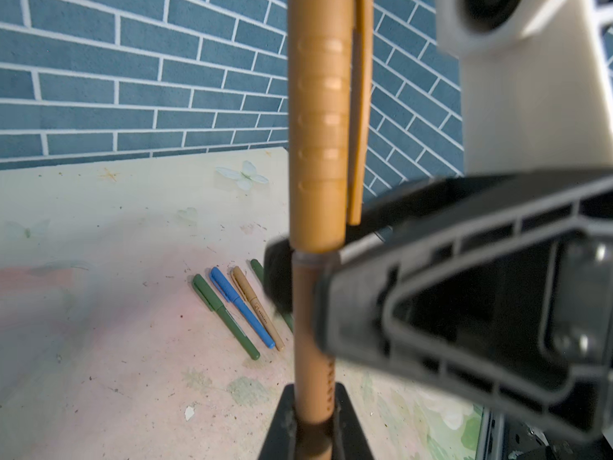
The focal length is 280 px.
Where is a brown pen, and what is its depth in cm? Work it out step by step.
Location: (238, 276)
Endpoints: (233, 269), (281, 350)
Size in the image = √((281 - 233)² + (350 - 269)²) = 94 px
Physical size ≈ 13.1 cm
Depth = focal length × physical size / size in the image = 280 × 13.1 / 94 = 39.0 cm
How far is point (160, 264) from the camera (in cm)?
38.1
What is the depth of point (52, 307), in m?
0.294
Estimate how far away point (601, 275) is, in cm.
7.0
